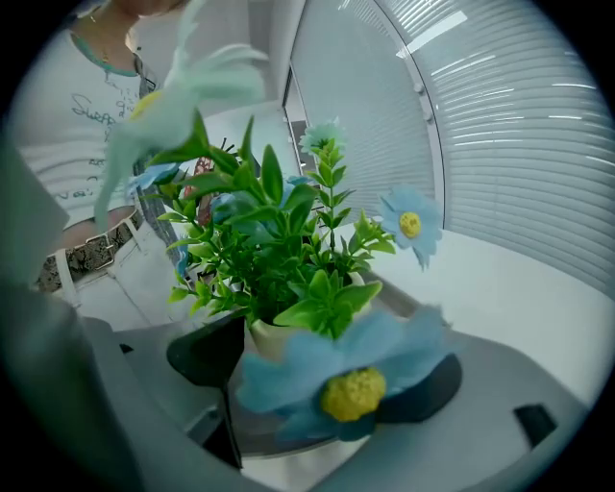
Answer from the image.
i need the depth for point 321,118 From the lens, point 321,118 is about 0.912 m away.
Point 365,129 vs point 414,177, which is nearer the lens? Checking point 365,129 against point 414,177, the one with less depth is point 414,177.
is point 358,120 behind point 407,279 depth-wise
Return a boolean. true
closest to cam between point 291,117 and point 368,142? Checking point 291,117 against point 368,142, the one with less depth is point 368,142.
